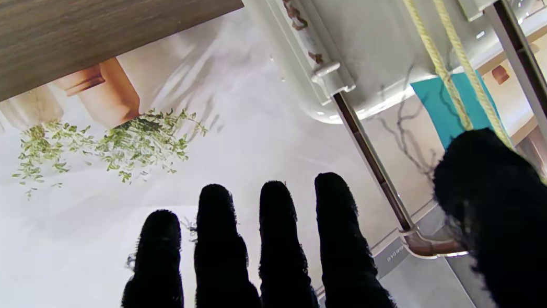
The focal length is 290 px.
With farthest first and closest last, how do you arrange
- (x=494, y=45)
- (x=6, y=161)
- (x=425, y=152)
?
(x=425, y=152)
(x=6, y=161)
(x=494, y=45)

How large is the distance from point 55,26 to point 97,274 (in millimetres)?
384

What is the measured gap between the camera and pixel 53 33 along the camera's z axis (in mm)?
405

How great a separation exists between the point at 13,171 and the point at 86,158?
4.28 inches

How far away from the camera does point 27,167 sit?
467 millimetres

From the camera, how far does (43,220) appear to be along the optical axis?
45.5 cm

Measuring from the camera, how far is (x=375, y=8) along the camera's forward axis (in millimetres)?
228

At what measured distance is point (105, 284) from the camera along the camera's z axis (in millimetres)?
458

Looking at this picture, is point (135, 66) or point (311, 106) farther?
point (135, 66)

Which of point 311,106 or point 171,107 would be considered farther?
point 171,107

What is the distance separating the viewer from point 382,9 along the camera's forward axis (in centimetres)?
22.7

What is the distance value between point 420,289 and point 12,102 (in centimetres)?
81.4

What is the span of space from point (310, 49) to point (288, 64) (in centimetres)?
2.5

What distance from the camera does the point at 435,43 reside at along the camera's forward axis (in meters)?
0.218

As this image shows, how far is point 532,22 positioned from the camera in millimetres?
753

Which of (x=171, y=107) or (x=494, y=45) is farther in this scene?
(x=171, y=107)

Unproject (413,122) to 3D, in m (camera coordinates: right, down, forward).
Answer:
(0.309, -0.069, 0.640)

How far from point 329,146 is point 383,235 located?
201 mm

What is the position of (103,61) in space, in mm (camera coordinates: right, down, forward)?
(-319, -173, 531)

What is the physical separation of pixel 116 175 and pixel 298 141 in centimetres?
34.3

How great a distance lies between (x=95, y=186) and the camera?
491 mm

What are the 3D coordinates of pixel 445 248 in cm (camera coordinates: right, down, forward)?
(14.1, 7.7, 23.4)

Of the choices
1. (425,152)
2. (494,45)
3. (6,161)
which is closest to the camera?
(494,45)
